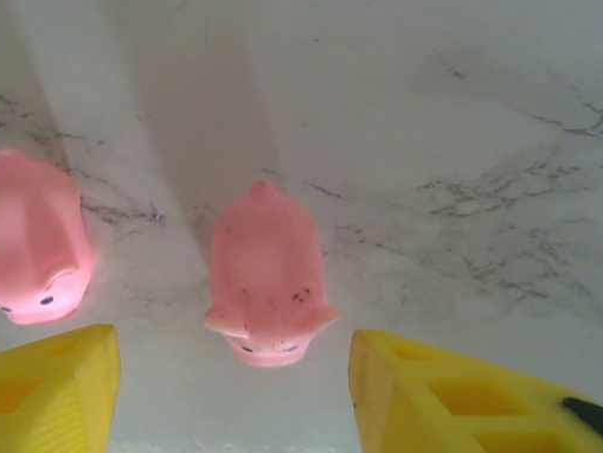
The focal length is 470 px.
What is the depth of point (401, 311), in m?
0.14
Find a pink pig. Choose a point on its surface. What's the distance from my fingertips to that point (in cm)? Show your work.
Where the fingertips would meet: at (236, 352), depth ~ 9.3 cm
Pink pig: at (265, 275), depth ~ 11.5 cm
Forward = object depth - fingertip depth = 11.5 - 9.3 = 2.2 cm
Right of the fingertips ~ 0.8 cm
Down from the fingertips ~ -1.0 cm
Distance = sqrt(forward**2 + right**2 + down**2) = sqrt(2.2**2 + 0.8**2 + (-1.0)**2) = 2.5 cm
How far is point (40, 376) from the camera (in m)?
0.07
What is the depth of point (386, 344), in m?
0.08
